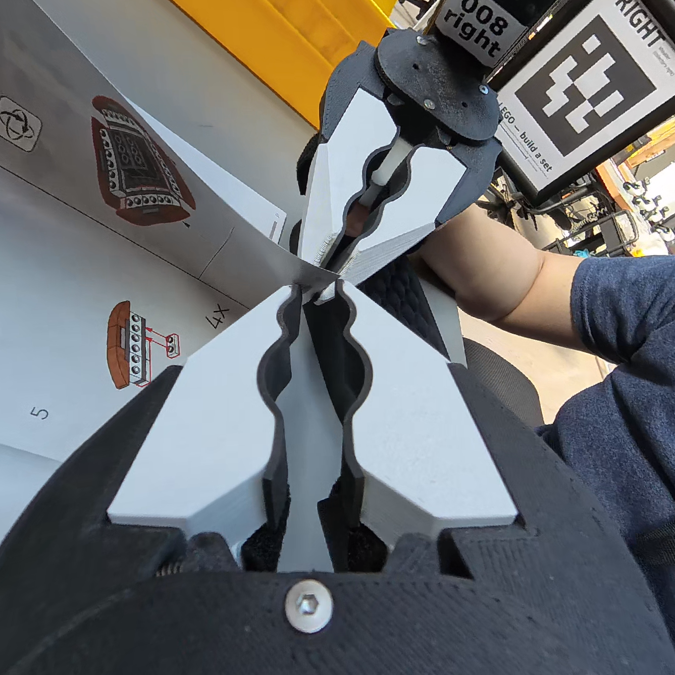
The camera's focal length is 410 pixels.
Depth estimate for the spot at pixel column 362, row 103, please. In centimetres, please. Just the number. 18.2
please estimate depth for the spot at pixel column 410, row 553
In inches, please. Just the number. 2.4
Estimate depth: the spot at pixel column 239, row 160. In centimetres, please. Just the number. 27.4
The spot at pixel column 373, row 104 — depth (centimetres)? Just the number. 18.4
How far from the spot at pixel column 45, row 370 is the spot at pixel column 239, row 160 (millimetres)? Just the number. 188
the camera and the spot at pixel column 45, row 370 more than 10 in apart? nope
